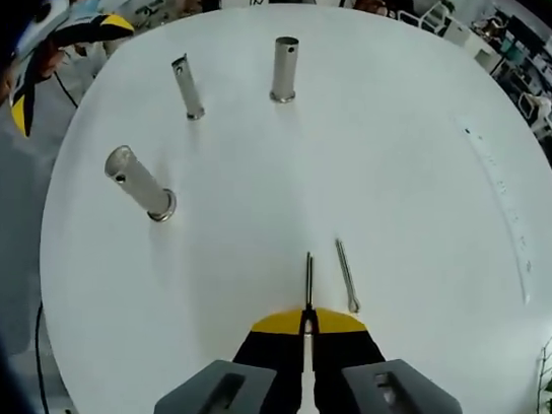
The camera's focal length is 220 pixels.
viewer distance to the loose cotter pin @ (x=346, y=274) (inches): 5.3
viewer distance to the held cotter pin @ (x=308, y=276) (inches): 5.3
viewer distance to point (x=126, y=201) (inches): 6.0
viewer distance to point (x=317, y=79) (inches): 8.3
